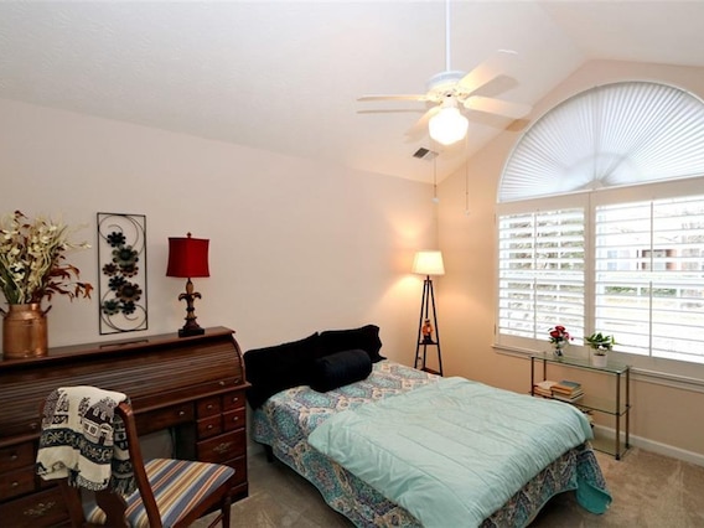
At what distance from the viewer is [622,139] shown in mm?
3161

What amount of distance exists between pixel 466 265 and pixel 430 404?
2125mm

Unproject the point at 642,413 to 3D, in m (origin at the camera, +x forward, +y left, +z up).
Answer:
(3.03, -2.46, -1.26)

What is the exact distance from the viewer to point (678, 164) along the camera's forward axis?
285 centimetres

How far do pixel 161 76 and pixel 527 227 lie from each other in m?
3.36

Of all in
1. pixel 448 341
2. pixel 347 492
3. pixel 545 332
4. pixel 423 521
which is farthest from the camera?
pixel 448 341

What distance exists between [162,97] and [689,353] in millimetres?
4255

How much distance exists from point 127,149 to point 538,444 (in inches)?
124

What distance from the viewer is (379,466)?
6.23ft

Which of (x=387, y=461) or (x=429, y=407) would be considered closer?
(x=387, y=461)

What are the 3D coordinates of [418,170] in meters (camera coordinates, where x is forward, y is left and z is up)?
(4.22, -0.77, 1.07)

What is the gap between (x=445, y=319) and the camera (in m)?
4.56

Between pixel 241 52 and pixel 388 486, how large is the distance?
8.53ft

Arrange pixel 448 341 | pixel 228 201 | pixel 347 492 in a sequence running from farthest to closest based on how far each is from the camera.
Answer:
1. pixel 448 341
2. pixel 228 201
3. pixel 347 492

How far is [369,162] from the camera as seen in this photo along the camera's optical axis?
3837 mm

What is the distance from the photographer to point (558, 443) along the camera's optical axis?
2089 millimetres

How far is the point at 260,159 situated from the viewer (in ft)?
10.5

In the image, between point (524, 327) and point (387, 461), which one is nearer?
point (387, 461)

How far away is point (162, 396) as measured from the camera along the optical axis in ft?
7.51

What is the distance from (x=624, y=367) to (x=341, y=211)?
288 centimetres

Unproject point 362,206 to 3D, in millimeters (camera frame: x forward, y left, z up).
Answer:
(3928, -120, 609)

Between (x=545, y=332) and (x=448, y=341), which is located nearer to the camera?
(x=545, y=332)

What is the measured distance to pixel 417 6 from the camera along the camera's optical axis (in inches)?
91.9
